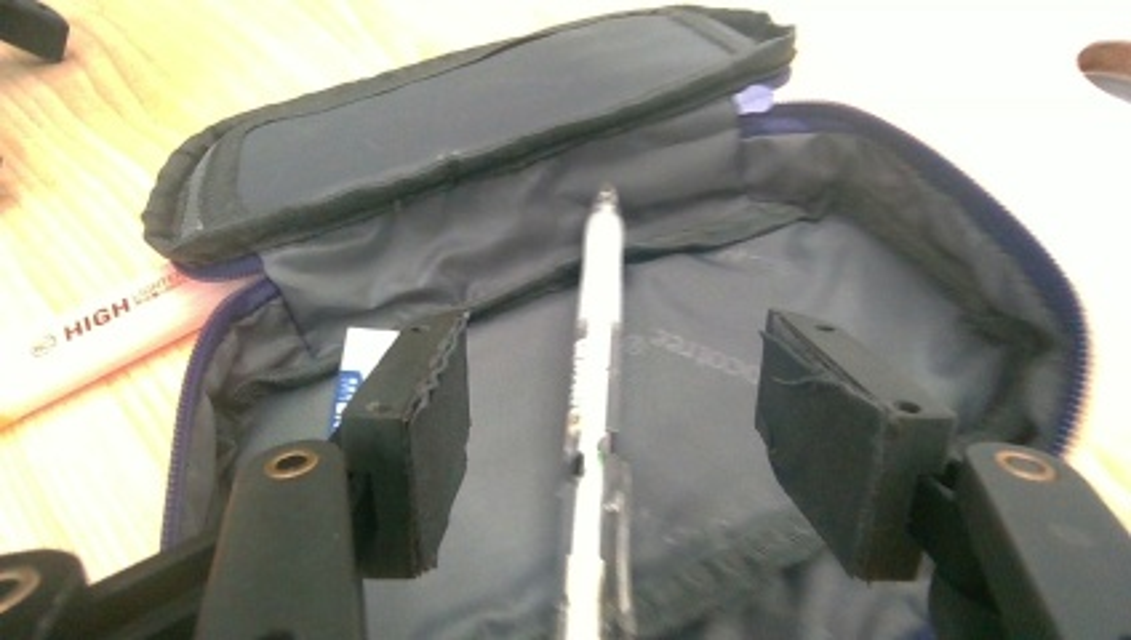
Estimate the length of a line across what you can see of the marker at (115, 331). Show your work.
Actual span ≈ 2.1 cm
Edge pixels: (101, 300), (130, 363)
Span in the image = √((130 - 101)² + (363 - 300)²) = 69 px
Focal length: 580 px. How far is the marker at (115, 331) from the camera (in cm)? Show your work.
Distance from the camera = focal length · actual span / span in the image = 580 · 2.1 / 69 = 17.7 cm
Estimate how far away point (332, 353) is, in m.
0.17
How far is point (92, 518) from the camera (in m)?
0.15
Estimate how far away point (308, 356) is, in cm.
16.9
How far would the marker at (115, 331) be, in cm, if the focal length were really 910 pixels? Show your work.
Distance from the camera = focal length · actual span / span in the image = 910 · 2.1 / 69 = 27.7 cm
